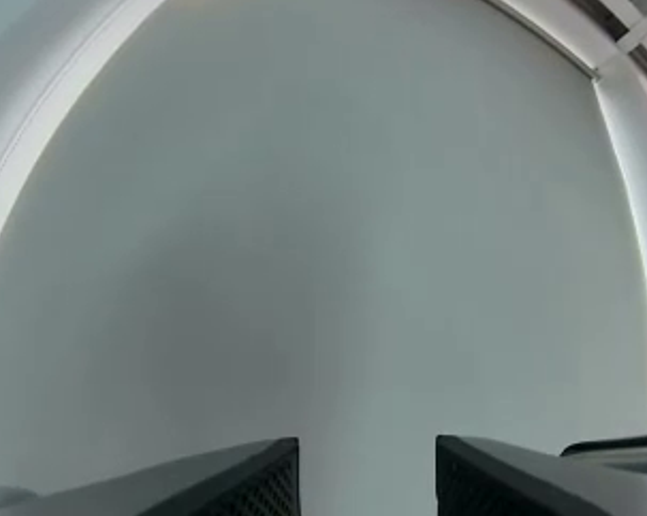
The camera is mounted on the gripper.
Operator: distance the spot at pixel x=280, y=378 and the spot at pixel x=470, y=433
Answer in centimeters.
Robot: Around 30.6 cm
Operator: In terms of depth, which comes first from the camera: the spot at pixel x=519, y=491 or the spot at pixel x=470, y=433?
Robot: The spot at pixel x=519, y=491
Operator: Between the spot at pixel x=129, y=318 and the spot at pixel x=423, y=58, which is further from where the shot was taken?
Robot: The spot at pixel x=423, y=58
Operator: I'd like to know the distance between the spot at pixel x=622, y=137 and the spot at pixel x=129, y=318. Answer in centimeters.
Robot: Around 174.0 cm
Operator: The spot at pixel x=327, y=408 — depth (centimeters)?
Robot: Around 36.5 cm
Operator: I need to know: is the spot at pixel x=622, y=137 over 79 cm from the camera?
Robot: Yep
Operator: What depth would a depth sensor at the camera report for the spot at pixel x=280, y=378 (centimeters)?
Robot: Around 36.1 cm
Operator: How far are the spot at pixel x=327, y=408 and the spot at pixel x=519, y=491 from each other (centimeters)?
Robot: Around 34.2 cm
